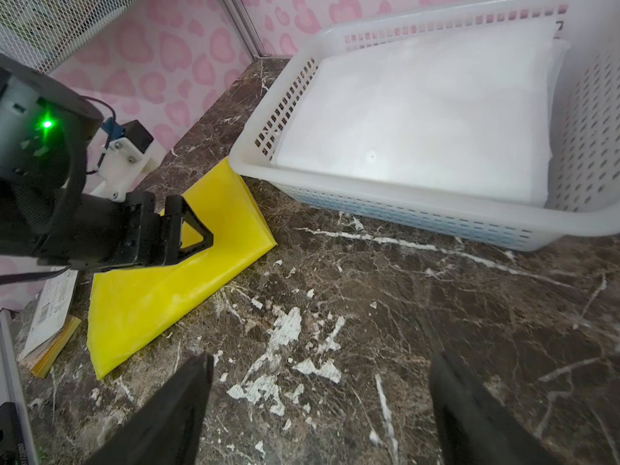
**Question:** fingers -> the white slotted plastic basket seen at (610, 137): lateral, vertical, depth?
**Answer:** Looks like 21.0 cm right, 3.9 cm up and 14.4 cm forward.

